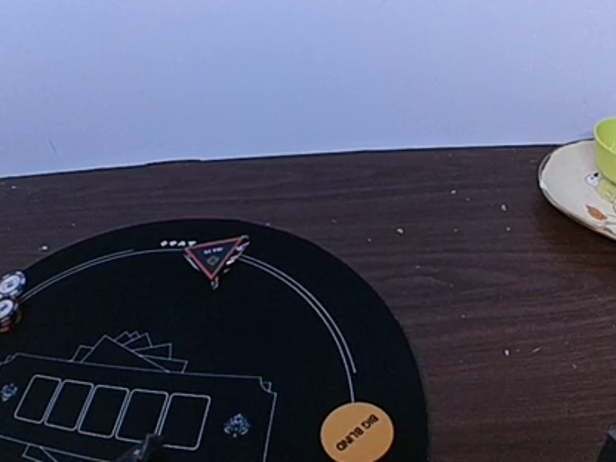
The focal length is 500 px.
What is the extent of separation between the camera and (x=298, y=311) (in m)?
0.419

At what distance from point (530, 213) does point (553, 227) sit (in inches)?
1.14

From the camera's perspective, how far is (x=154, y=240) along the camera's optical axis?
20.74 inches

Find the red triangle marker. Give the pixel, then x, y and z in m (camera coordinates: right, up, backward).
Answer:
[216,255], at (-0.090, -0.024, -0.491)

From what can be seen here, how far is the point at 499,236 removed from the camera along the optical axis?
458mm

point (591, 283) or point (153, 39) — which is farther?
point (153, 39)

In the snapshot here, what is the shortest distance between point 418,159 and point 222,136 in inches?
9.89

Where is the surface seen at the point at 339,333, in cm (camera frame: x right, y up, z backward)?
(2.4, -8.1, -39.2)

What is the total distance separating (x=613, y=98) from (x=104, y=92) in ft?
2.180

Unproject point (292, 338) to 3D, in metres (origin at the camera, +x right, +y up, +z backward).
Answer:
(-0.013, -0.085, -0.396)

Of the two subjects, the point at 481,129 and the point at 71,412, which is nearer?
the point at 71,412

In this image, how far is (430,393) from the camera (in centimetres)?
33.8

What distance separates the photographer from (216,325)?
16.46 inches

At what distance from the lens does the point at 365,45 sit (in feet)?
1.793

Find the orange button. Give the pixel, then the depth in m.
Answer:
(356, 433), 0.317 m

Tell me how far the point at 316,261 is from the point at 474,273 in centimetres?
14.4

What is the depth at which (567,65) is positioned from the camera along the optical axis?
0.520 meters

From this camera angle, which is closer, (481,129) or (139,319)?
(139,319)

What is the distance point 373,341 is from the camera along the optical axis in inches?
14.97
